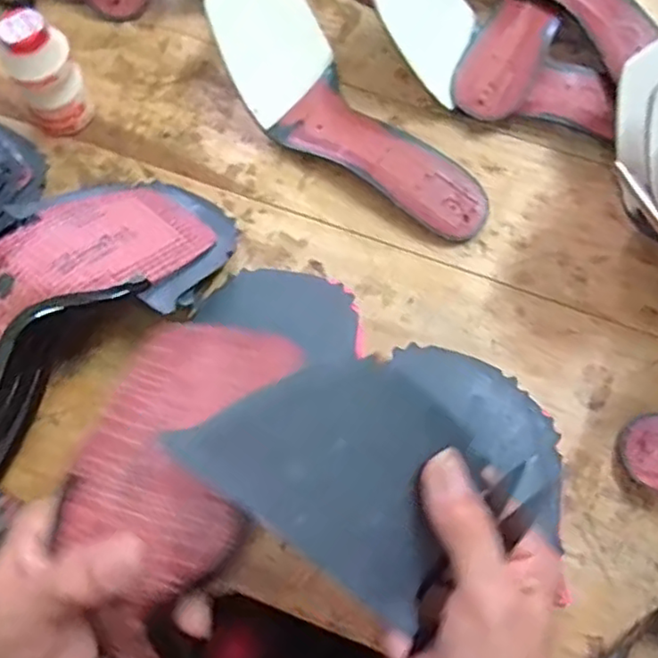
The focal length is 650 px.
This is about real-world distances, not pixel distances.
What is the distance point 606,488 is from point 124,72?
17.60 inches

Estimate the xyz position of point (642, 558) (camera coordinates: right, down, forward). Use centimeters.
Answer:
(18.2, 13.3, 38.6)

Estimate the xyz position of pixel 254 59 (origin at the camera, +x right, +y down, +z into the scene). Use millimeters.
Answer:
(-53, -191, 452)

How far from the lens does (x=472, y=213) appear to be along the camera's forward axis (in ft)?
1.49

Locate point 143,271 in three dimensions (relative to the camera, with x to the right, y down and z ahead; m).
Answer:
(-0.107, -0.033, 0.374)

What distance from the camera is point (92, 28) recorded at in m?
0.50

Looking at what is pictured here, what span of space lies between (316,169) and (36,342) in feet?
0.73

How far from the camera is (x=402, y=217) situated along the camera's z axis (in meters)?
0.46

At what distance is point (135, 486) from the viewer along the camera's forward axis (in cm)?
27.0

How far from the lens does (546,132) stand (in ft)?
1.59

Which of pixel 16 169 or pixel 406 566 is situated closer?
pixel 406 566

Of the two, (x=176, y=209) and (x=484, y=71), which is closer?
(x=176, y=209)

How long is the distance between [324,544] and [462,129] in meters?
0.34

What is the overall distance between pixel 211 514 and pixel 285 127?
0.30m

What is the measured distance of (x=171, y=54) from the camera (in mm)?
497

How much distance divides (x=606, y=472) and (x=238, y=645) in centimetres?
25.3

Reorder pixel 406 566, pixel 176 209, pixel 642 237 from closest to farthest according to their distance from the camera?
pixel 406 566
pixel 176 209
pixel 642 237

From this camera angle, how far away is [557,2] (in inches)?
19.61

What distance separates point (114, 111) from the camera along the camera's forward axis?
480mm

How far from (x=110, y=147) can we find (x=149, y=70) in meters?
0.07

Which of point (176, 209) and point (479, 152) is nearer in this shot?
point (176, 209)

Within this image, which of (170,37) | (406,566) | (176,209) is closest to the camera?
(406,566)

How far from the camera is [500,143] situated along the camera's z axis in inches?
19.04
